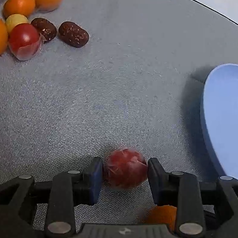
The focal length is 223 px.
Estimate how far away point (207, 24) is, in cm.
34.5
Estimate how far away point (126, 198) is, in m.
0.166
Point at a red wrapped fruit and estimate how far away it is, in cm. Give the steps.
Pixel: (125, 171)
Edges: (125, 148), (125, 189)
Span in the image = 189 - 148 = 41 px
Real span ~ 2.8 cm
Depth = focal length * real span / span in the image = 223 * 2.8 / 41 = 15.2 cm
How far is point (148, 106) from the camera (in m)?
0.217
